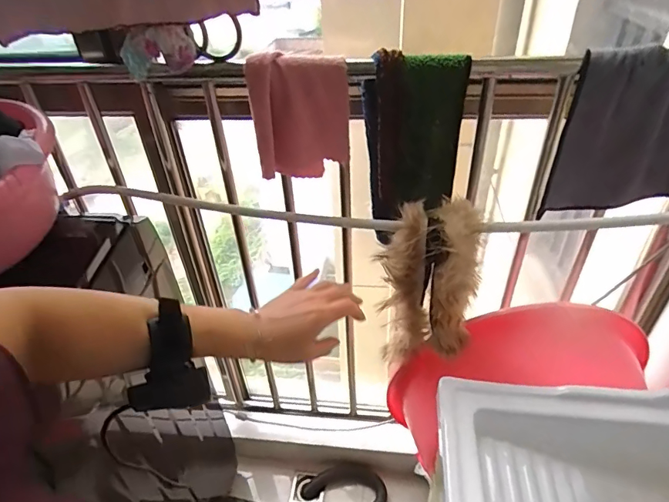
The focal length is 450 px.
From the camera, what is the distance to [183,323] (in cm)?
43.3

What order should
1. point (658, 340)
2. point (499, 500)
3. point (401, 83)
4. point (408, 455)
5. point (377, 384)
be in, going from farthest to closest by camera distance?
1. point (377, 384)
2. point (408, 455)
3. point (658, 340)
4. point (401, 83)
5. point (499, 500)

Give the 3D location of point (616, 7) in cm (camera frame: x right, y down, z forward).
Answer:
(93.9, -81.3, 148.5)

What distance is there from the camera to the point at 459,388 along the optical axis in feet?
2.326

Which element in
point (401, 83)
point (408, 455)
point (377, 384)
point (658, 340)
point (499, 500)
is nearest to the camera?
point (499, 500)

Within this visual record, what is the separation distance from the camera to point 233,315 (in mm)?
469

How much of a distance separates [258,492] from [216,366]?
0.458 metres

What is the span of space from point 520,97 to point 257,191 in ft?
4.993

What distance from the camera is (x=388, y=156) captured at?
0.818 metres

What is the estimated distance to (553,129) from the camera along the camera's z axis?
74.2 cm

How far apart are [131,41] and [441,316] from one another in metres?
0.710

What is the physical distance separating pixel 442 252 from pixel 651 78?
0.390 m

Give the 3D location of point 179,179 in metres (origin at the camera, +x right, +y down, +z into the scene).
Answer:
(-0.380, -0.177, 1.095)

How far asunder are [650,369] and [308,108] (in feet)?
3.123

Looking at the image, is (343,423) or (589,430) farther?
(343,423)

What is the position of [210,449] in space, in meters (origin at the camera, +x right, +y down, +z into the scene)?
(-0.394, 0.628, 1.411)

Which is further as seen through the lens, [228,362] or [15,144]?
[228,362]

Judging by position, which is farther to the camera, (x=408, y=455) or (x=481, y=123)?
(x=408, y=455)

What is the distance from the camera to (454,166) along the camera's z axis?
0.821m

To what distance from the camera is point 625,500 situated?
657mm

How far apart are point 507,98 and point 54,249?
80.5cm

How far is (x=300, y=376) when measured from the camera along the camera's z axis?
173.0 cm

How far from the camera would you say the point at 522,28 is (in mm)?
2471
